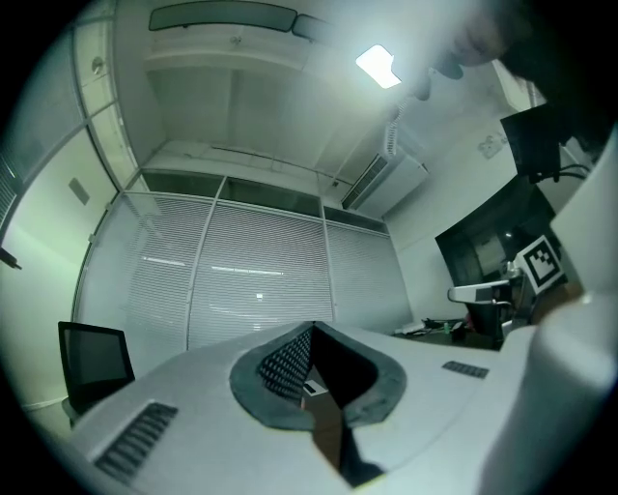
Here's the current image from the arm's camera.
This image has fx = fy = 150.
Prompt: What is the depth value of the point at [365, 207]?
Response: 224.6 cm

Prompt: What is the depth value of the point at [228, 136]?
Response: 169.9 cm

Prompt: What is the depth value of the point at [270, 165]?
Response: 196.8 cm

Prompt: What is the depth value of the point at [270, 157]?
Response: 206.3 cm

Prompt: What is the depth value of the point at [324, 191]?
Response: 216.2 cm

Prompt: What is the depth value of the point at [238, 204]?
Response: 147.4 cm

